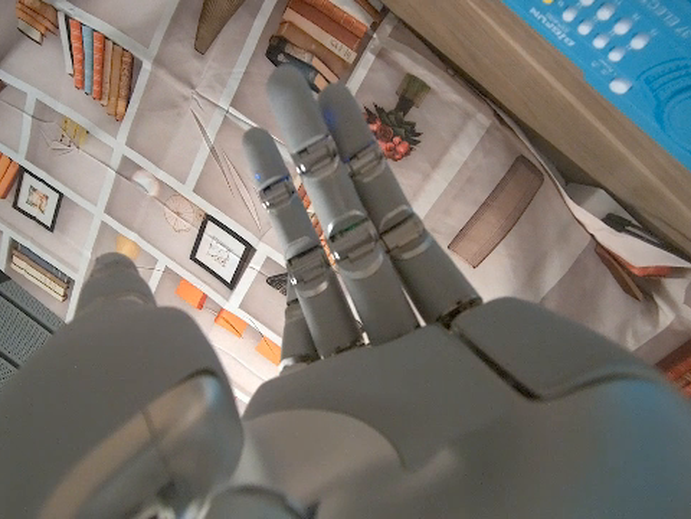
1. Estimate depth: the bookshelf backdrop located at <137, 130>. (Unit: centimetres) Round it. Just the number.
54
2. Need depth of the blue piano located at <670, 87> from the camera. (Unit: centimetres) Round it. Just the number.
20
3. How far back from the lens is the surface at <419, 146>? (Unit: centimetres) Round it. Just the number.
51
